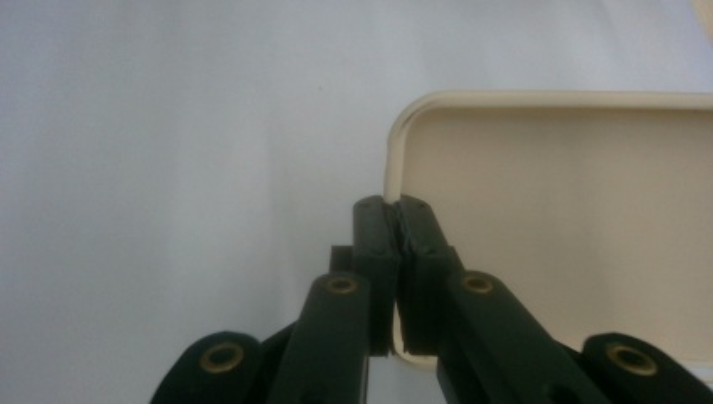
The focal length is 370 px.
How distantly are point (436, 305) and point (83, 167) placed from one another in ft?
0.50

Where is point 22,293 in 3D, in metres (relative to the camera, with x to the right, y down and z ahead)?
(-0.118, 0.033, 0.129)

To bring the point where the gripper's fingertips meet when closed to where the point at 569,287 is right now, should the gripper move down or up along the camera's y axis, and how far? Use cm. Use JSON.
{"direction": "down", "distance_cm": 2.0}

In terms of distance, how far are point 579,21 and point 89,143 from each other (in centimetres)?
33.4

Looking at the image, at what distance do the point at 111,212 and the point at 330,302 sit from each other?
124 mm

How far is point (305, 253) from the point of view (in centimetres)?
16.3

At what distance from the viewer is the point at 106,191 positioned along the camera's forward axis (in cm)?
14.7

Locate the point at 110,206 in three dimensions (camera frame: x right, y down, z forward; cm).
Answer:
(-9.9, 0.2, 14.6)

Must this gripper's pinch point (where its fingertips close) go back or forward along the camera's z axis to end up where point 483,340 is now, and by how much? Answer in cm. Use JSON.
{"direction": "back", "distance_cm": 5.9}

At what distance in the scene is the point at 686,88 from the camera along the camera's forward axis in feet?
0.97

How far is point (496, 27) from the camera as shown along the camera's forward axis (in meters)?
0.25

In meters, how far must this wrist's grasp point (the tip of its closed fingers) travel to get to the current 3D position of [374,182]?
0.07

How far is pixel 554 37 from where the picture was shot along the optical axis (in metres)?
0.27

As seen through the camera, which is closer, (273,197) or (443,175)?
(443,175)

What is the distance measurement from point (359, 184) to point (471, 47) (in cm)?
13.0

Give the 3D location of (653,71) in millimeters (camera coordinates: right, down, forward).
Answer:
(237, -104, 289)

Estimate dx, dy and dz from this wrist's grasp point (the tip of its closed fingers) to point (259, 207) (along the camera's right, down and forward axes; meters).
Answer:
(-0.052, -0.004, 0.052)

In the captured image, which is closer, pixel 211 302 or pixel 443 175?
pixel 443 175

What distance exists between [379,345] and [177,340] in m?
0.10

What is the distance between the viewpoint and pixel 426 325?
7.4cm

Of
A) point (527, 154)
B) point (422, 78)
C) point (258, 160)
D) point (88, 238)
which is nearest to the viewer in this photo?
point (527, 154)

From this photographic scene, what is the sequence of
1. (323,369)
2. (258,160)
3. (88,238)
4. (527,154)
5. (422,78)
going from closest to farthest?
(323,369), (527,154), (88,238), (258,160), (422,78)

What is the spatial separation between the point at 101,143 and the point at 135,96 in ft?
0.09

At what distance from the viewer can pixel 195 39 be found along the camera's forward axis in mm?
181

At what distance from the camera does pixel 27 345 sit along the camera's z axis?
0.408 feet

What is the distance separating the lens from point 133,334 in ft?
0.44

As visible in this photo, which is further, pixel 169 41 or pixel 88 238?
pixel 169 41
